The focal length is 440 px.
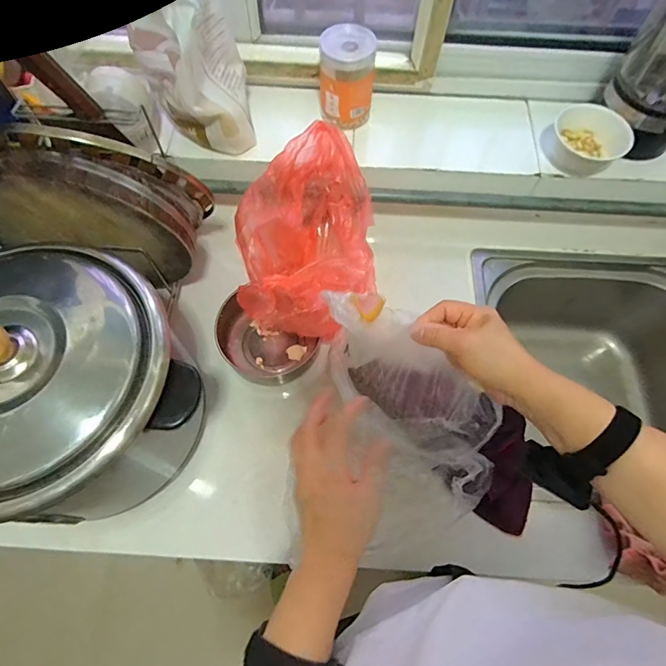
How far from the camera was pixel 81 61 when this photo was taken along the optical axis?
2.324ft

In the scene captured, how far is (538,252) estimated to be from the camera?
0.729m

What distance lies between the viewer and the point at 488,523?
56.1cm

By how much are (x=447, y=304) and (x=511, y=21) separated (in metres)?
0.739

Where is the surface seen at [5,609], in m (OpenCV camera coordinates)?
(-0.950, 0.801, 1.269)

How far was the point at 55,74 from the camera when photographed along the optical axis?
18.15 inches

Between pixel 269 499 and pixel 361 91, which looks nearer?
pixel 269 499

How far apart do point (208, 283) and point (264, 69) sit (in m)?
0.364

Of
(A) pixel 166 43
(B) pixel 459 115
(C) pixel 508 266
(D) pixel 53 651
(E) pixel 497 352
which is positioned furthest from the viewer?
(D) pixel 53 651

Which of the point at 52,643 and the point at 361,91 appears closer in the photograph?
the point at 361,91

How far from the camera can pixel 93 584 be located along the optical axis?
4.576ft

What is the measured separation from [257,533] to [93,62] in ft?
2.608

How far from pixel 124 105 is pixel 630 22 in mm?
778

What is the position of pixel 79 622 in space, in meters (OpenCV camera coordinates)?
(-0.787, 0.899, 1.357)

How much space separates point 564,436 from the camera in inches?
14.66

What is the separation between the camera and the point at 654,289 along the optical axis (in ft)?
2.367

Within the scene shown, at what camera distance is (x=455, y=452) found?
485 mm

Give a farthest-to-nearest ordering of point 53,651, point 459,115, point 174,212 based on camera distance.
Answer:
point 53,651 → point 459,115 → point 174,212

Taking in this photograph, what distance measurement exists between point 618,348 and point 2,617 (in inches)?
68.46

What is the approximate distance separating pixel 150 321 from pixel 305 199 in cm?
34.0

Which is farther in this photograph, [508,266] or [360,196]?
[508,266]

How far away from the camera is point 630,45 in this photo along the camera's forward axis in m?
0.653

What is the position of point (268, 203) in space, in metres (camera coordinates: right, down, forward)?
(-0.092, -0.185, 0.622)
